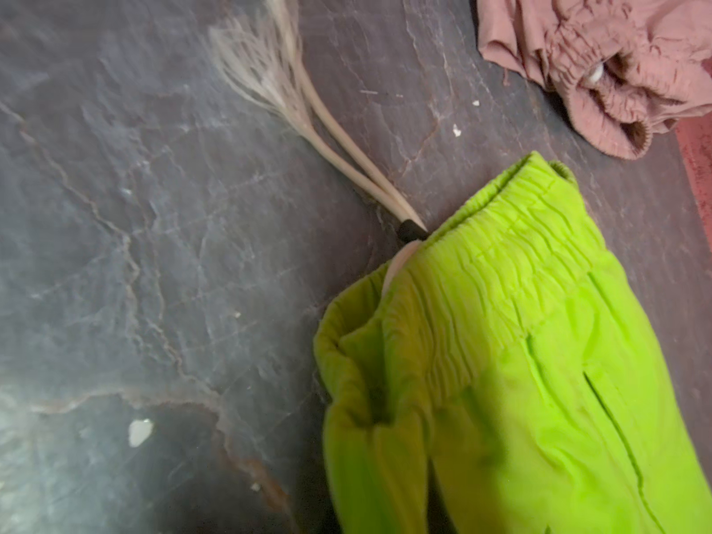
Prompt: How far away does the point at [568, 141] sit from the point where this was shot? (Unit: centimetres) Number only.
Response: 22.0

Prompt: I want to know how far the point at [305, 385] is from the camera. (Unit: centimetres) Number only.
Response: 11.3

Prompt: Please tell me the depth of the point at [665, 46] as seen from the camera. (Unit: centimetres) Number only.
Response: 22.5

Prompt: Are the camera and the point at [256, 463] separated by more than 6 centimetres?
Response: Yes

